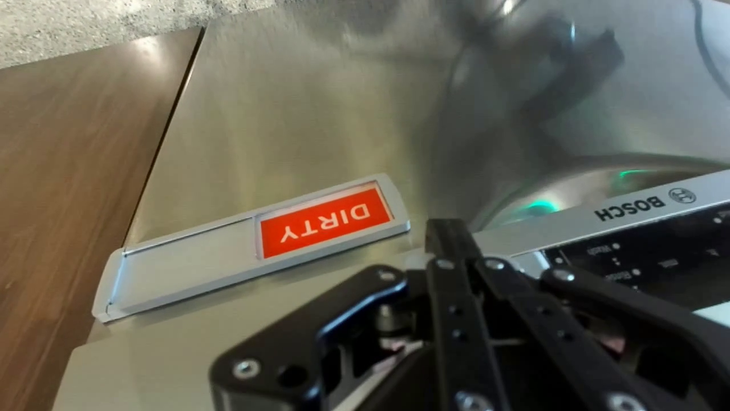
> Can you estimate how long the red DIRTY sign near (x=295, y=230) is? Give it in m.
Around 0.07 m
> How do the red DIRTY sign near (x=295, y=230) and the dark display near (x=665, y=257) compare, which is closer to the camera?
The dark display
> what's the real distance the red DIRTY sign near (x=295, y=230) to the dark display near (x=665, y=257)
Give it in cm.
Around 18 cm
